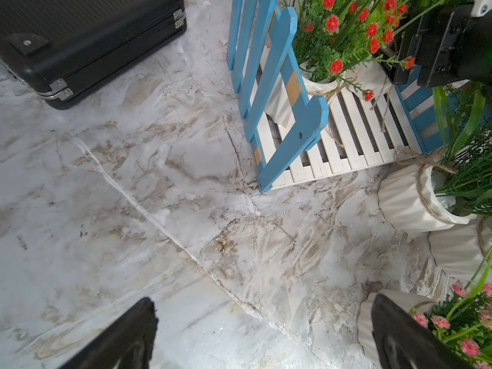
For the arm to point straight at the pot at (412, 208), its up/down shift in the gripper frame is 6 centimeters down.
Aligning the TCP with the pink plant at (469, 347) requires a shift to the right.
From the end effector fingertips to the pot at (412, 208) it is 27 centimeters.
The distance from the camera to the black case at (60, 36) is 22 centimeters.
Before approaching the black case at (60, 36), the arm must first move 21 centimeters to the left and 12 centimeters up.
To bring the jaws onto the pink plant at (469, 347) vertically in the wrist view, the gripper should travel 7 centimeters down.
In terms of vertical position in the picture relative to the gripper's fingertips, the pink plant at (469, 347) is further down.
